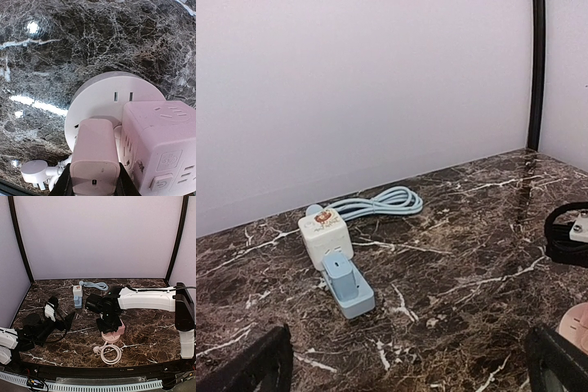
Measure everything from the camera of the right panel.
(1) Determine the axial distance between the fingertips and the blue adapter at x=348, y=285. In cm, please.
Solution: 16.9 cm along the approach axis.
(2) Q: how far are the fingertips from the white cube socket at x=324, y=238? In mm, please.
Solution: Around 262 mm to the white cube socket at x=324, y=238.
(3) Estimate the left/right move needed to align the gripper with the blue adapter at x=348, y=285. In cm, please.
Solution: Close to 6.8 cm to the left.
